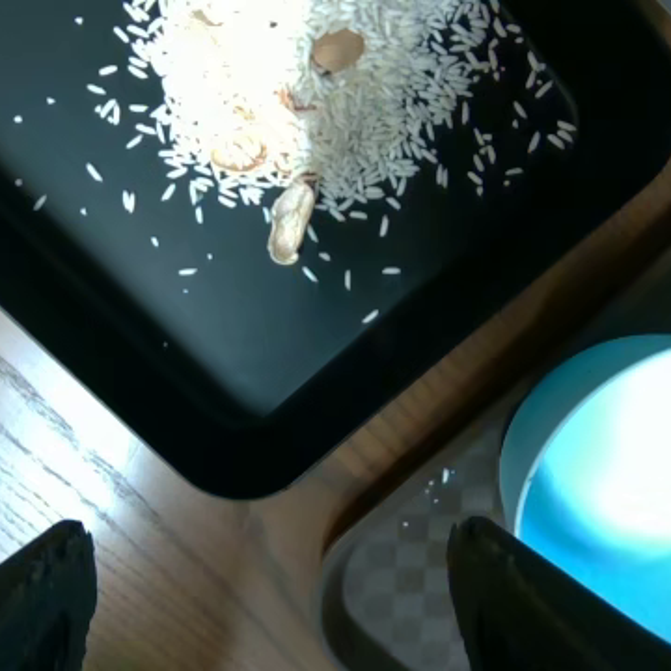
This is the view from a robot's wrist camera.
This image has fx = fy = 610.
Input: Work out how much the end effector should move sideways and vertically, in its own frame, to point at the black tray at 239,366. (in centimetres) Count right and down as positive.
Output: [-1.0, 3.7]
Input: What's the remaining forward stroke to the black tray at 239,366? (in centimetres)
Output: 12.6
